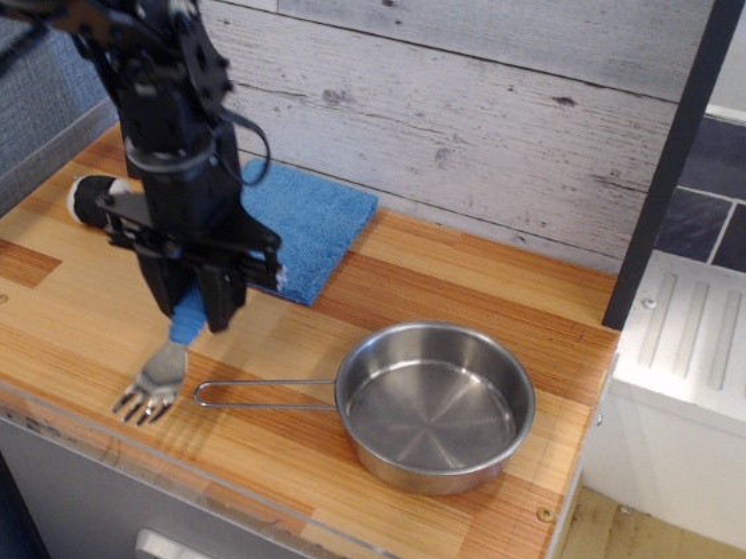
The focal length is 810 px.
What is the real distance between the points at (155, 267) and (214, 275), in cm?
3.6
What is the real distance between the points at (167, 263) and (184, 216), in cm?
4.7
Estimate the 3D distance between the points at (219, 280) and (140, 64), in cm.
10.8
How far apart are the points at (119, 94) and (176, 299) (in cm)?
12.5
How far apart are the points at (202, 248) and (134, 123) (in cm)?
8.1
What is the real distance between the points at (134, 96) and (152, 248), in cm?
9.2
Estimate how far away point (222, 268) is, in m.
0.399
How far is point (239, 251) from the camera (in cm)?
40.9
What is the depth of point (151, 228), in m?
0.403
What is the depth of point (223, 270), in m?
0.399
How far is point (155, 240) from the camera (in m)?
0.416
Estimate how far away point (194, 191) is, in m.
0.376
